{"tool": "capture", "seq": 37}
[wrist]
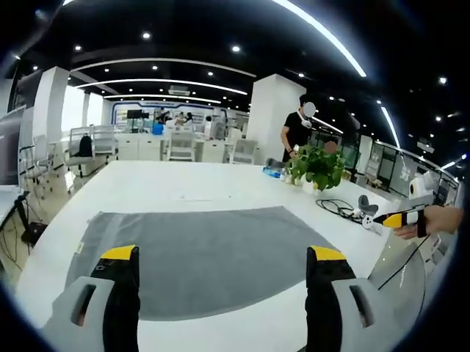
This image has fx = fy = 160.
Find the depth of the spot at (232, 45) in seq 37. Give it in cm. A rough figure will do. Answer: 240
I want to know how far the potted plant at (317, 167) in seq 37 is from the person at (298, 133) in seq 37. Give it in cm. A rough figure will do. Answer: 112
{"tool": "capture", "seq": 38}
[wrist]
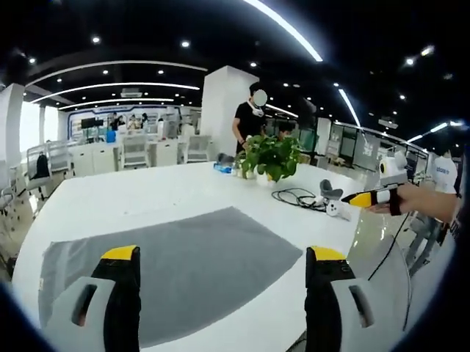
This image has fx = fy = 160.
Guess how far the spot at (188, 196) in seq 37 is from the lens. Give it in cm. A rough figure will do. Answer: 62
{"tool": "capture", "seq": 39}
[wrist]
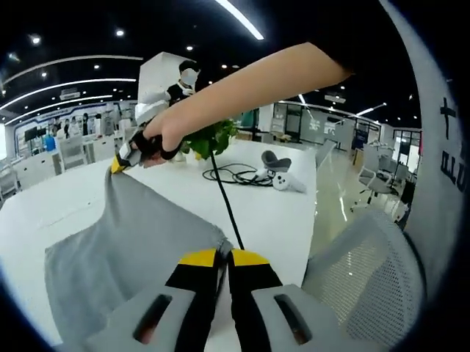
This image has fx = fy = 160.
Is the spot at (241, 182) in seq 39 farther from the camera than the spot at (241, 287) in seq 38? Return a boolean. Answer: True
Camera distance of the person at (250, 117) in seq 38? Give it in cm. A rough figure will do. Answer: 174
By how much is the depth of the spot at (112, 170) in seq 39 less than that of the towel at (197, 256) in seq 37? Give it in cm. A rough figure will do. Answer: 6
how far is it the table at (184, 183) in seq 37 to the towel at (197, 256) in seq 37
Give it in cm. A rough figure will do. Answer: 47
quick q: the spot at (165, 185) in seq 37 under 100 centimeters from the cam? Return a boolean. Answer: True
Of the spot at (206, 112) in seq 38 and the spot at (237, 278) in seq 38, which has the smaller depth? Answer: spot at (237, 278) in seq 38
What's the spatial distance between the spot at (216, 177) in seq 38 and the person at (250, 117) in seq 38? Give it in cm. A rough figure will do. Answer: 110
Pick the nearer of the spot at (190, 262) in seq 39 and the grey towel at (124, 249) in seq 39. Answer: spot at (190, 262) in seq 39
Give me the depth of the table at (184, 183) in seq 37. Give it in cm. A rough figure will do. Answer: 74
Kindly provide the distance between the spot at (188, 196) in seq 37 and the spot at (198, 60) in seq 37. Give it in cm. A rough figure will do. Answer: 395
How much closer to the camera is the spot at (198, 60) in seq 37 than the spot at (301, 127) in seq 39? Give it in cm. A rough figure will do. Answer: 268
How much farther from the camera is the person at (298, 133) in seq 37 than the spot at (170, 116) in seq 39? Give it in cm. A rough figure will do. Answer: 150
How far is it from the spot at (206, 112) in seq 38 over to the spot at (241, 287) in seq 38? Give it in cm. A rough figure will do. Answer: 409
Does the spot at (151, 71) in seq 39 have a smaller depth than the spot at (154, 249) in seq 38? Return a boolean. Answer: False
